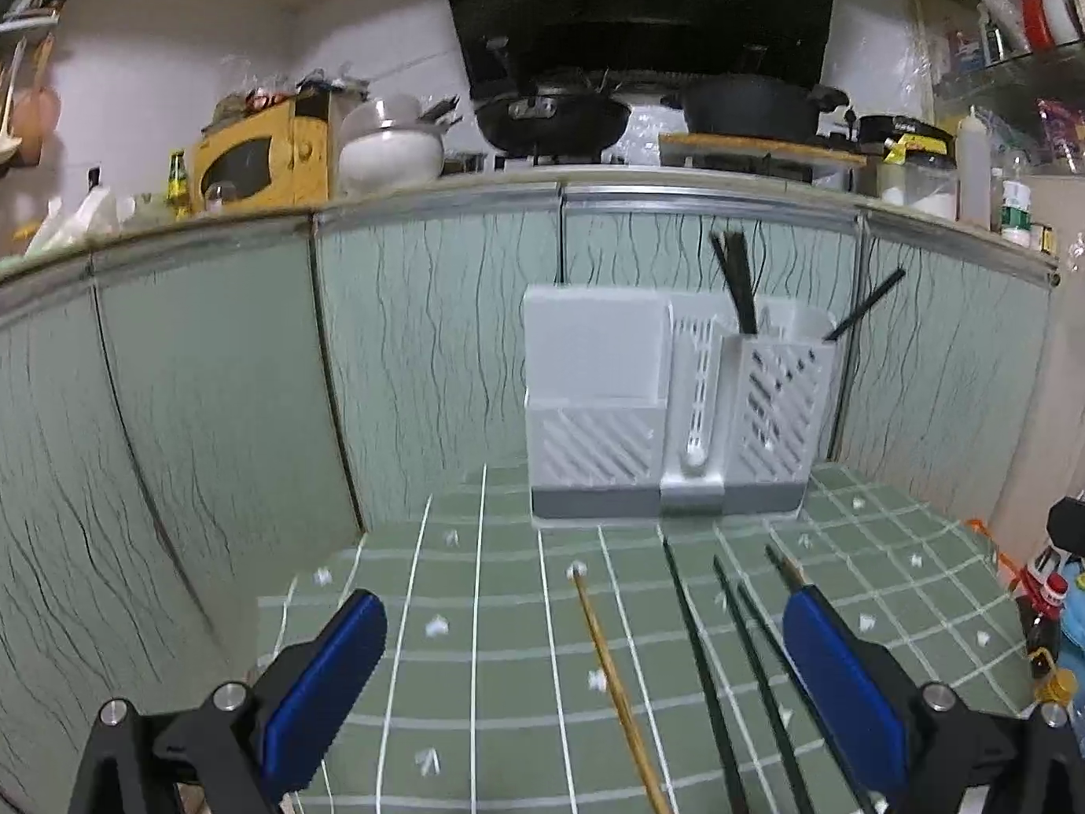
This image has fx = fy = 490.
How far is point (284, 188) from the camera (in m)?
0.792
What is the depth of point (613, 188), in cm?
60.5
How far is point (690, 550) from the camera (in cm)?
36.6
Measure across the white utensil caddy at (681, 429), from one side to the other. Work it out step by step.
Real size ≈ 18.2 cm
Edge pixels: (678, 293), (684, 513)
Size in pixels = √((684 - 678)² + (513 - 293)²) = 220 px
